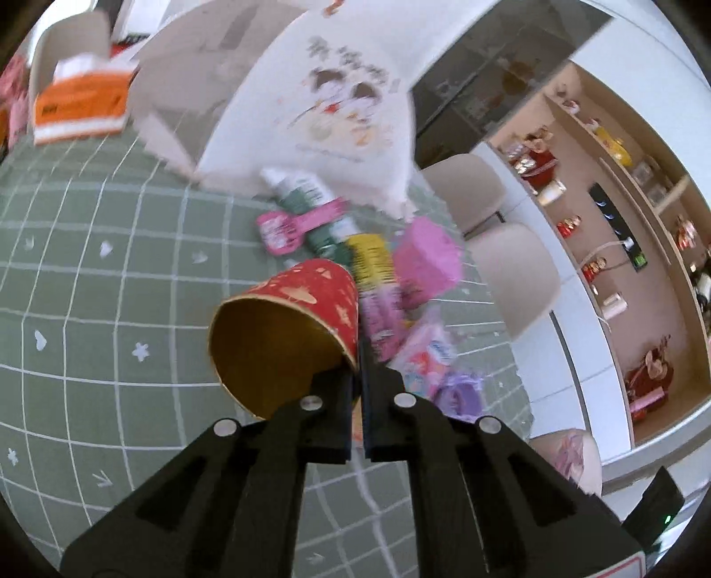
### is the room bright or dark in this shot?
bright, evenly lit

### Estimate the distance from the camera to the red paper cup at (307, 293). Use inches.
It's about 4.1 in away.

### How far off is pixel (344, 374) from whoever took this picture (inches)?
About 3.7 in from the camera.

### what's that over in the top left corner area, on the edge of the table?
an orange and white pack of tissues

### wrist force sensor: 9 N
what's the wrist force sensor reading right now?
the wrist force sensor reads 9 N.

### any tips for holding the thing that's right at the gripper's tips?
grip it gently by the rim or side so the thin wall doesn't get crushed.

